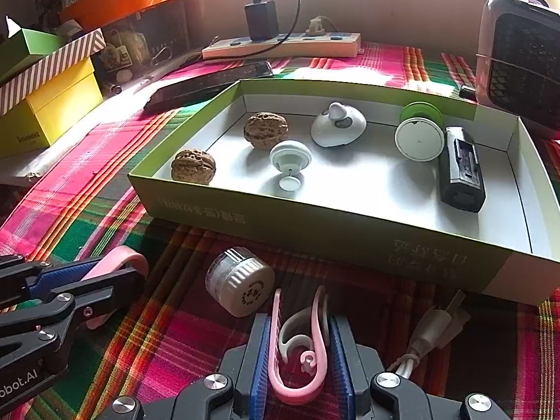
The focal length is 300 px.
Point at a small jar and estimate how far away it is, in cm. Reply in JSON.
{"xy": [239, 280], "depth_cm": 11.8}
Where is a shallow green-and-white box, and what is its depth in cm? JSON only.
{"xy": [497, 257], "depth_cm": 10.5}
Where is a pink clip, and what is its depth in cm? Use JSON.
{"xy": [314, 360], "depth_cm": 10.3}
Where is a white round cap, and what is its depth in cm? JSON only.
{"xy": [418, 137], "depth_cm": 18.0}
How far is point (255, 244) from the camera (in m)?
0.161
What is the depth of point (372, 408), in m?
0.071
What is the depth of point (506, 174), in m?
0.179
